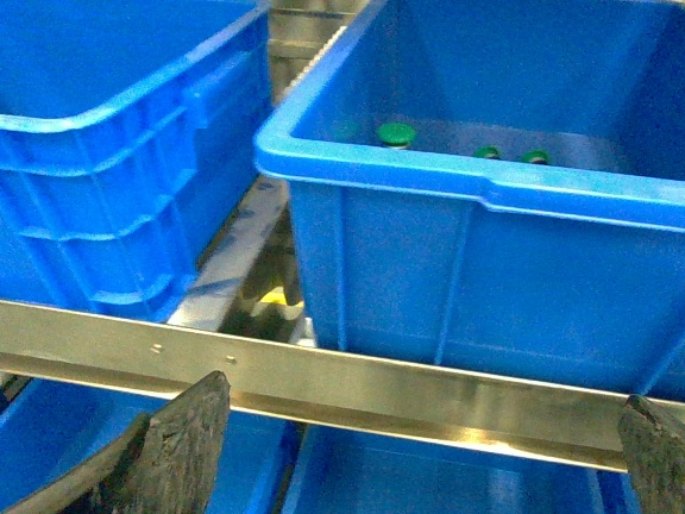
To be in line with the blue box near column 136, row 104, the fingertips should slide 155mm left.
The fingertips would draw even with the blue box near column 136, row 104 after a forward move of 226mm.
